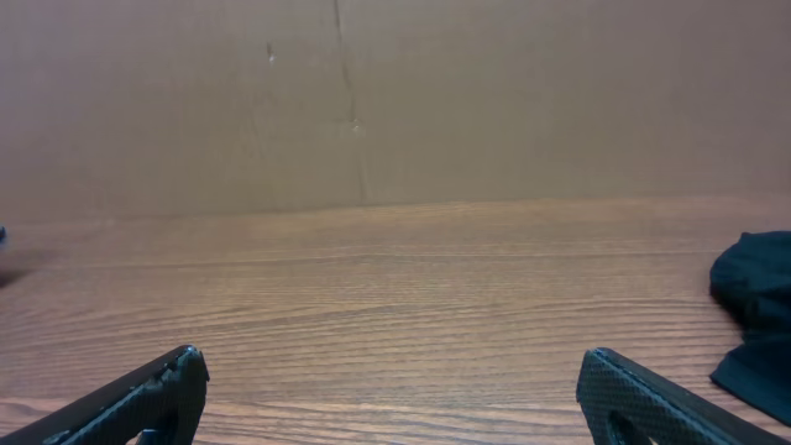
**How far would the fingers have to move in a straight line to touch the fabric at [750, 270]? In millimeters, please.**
419 mm

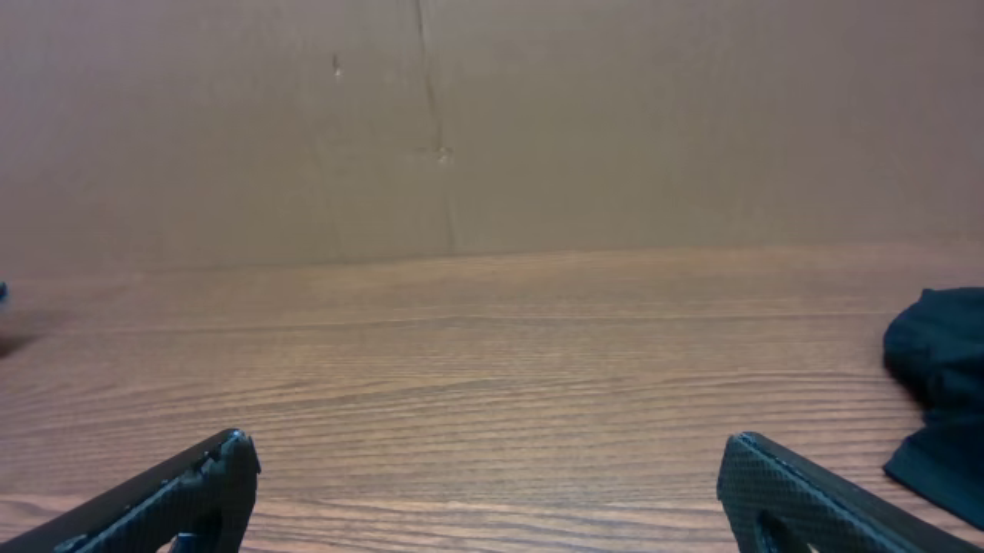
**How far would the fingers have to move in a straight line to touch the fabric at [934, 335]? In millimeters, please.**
420 mm

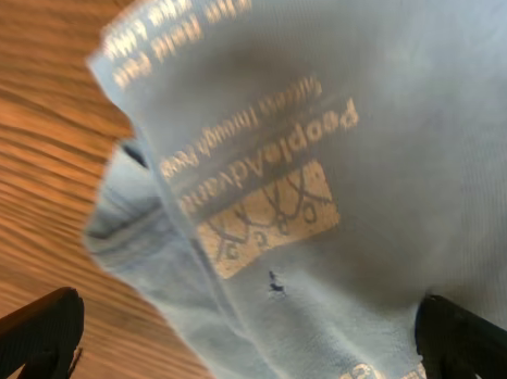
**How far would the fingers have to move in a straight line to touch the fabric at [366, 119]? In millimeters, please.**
57 mm

